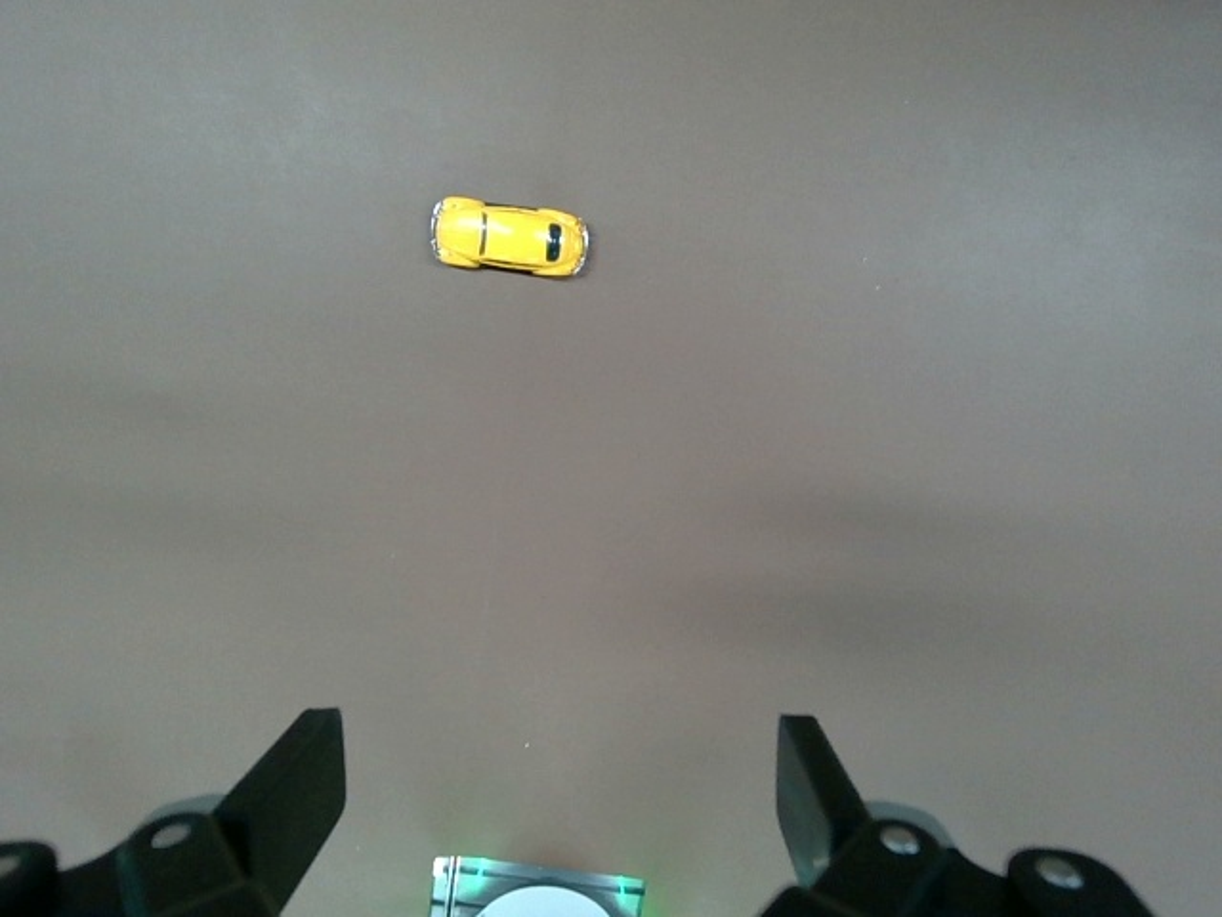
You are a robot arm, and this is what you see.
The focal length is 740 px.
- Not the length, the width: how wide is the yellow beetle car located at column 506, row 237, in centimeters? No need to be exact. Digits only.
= 4
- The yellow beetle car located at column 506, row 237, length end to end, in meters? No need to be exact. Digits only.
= 0.11
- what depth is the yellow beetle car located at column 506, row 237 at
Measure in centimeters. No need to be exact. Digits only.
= 52
